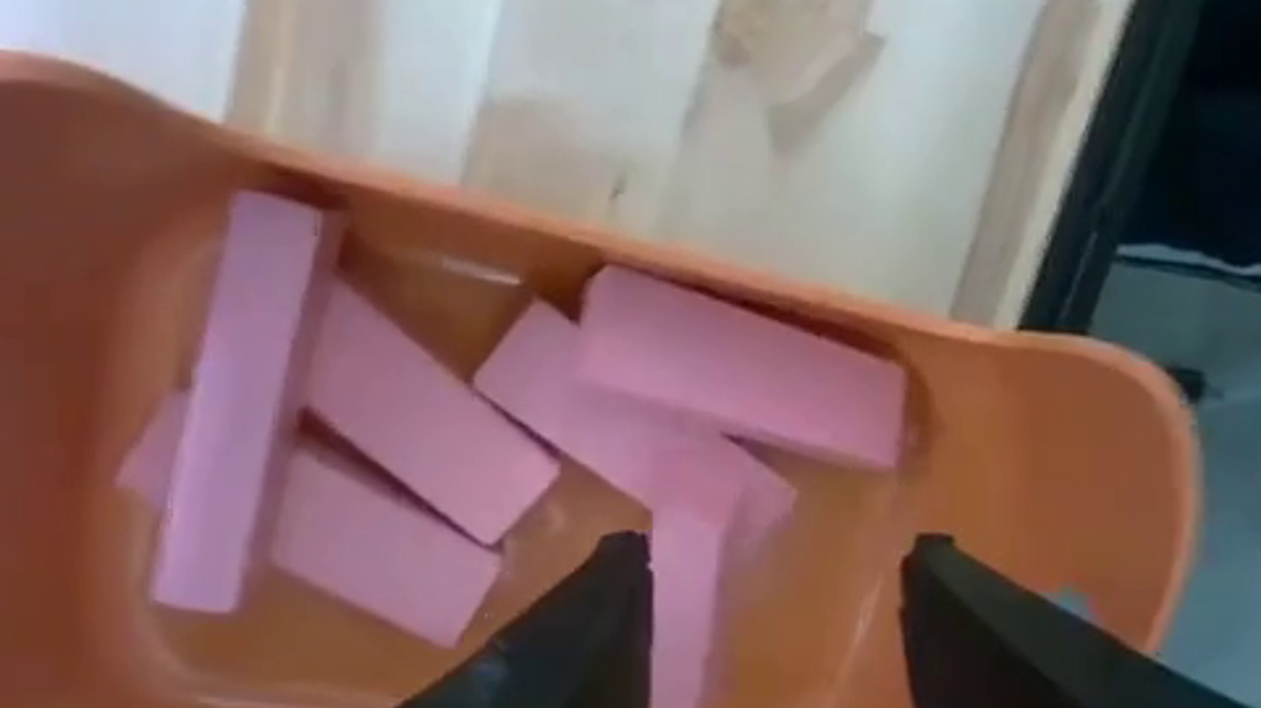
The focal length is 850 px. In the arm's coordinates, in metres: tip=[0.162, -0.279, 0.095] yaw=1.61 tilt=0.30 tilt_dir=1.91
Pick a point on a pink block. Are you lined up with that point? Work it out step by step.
Pink block: pixel (756, 378)
Spot straight below the gripper: (648, 422)
Offset right in the picture ~ 0.020 m
Offset up in the picture ~ 0.009 m
Picture right, in the arm's axes = (cos(yaw), sin(yaw)) = (cos(1.61), sin(1.61)) = (-0.039, 0.999)
Picture up, in the arm's axes = (-sin(yaw), cos(yaw)) = (-0.999, -0.039)
Move = offset right * picture right + offset up * picture up = 0.020 * (-0.039, 0.999) + 0.009 * (-0.999, -0.039) = (-0.010, 0.020) m
Target = tip + move = (0.162, -0.279) + (-0.010, 0.020) = (0.152, -0.259) m
Length of the move = sqrt((-0.010)**2 + 0.020**2) = 0.022 m
Lined up (within 0.02 m)? 0.022 >= 0.02, so no
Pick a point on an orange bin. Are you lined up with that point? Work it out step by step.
Orange bin: pixel (45, 187)
Spot straight below the gripper: (648, 422)
Offset right in the picture ~ -0.095 m
Offset up in the picture ~ 0.049 m
Picture right, in the arm's axes = (cos(yaw), sin(yaw)) = (cos(1.61), sin(1.61)) = (-0.039, 0.999)
Picture up, in the arm's axes = (-sin(yaw), cos(yaw)) = (-0.999, -0.039)
Move = offset right * picture right + offset up * picture up = -0.095 * (-0.039, 0.999) + 0.049 * (-0.999, -0.039) = (-0.045, -0.097) m
Target = tip + move = (0.162, -0.279) + (-0.045, -0.097) = (0.117, -0.376) m
Length of the move = sqrt((-0.045)**2 + (-0.097)**2) = 0.107 m
Lined up (within 0.02 m)? 0.107 >= 0.02, so no
